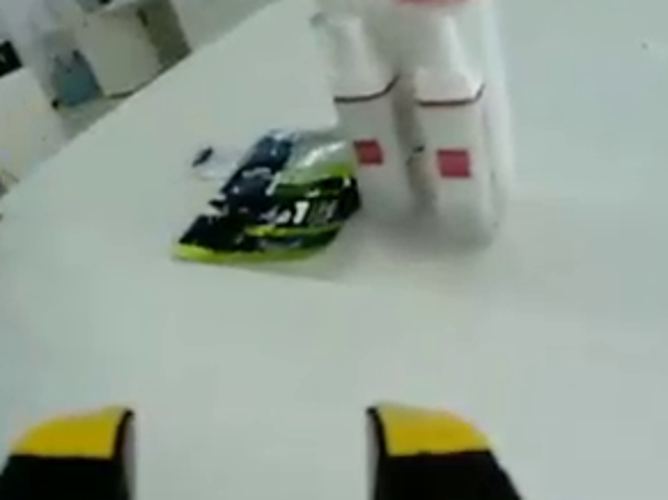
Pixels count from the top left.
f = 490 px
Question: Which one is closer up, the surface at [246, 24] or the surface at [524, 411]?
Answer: surface at [524, 411]

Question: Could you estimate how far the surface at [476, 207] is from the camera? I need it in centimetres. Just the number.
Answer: 22.0

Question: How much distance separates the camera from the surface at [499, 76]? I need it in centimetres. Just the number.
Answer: 21.1

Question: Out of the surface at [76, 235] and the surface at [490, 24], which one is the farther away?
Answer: surface at [76, 235]

